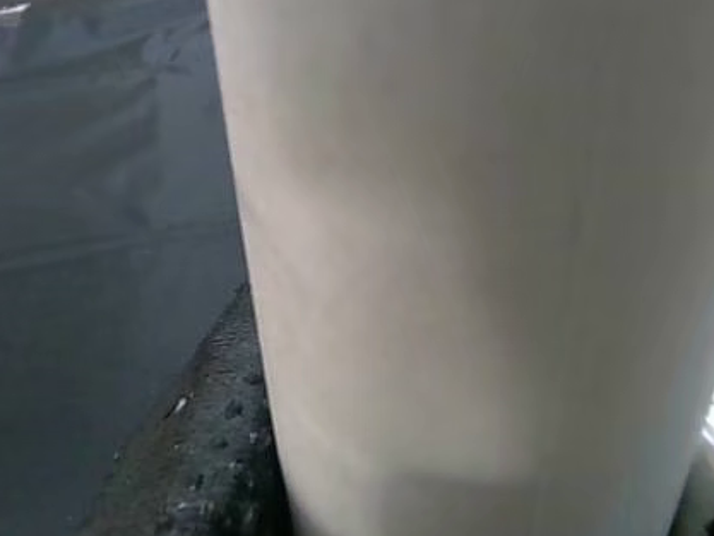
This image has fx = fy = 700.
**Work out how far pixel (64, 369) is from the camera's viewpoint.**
26.6 centimeters

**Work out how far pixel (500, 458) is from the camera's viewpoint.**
5.4 centimeters

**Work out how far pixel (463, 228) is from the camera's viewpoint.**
4.9 centimeters

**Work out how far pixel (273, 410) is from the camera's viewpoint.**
6.3 centimeters

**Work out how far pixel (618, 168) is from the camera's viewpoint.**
4.5 centimeters

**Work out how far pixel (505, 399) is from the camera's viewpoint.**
5.4 centimeters

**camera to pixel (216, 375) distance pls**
6.8 centimeters

